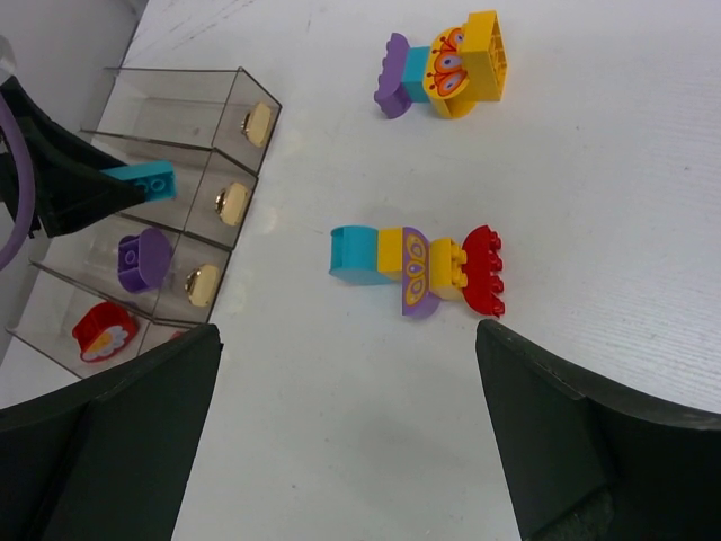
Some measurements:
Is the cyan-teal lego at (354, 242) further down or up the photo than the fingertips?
up

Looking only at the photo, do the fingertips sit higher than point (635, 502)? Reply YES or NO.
YES

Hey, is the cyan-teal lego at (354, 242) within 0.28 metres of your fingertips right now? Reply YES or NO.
YES

